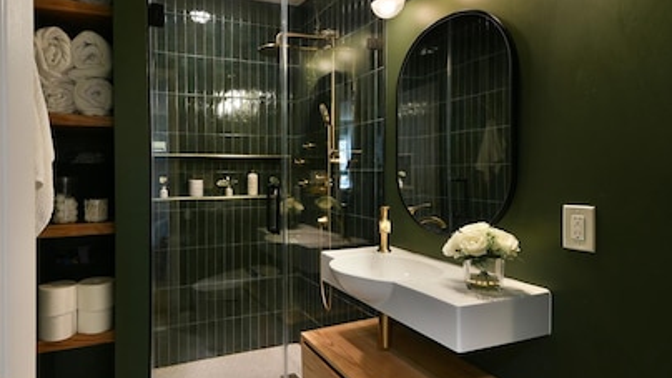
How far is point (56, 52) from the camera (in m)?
1.67
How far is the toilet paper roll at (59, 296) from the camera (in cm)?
175.9
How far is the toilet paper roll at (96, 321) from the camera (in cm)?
181.0
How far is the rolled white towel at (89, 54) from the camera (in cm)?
173.1
